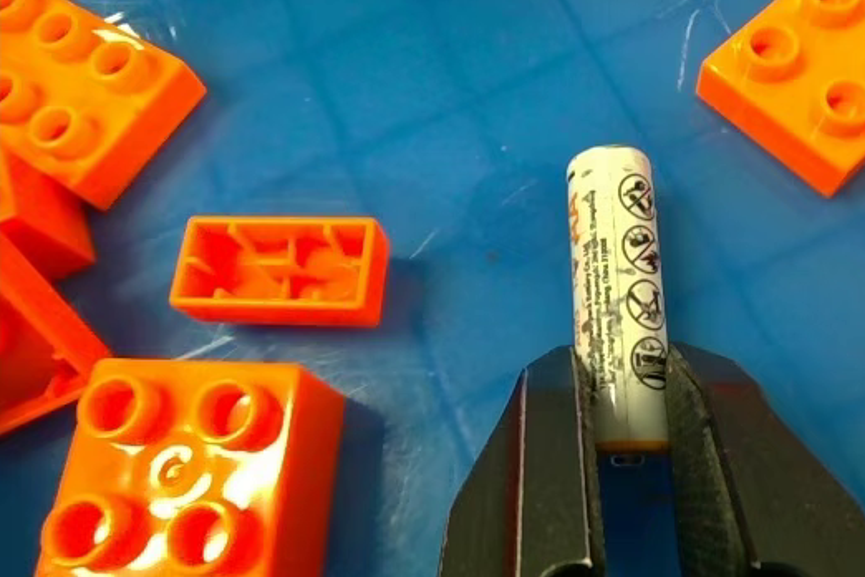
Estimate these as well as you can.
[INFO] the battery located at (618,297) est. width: 14 mm
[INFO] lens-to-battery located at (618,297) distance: 100 mm
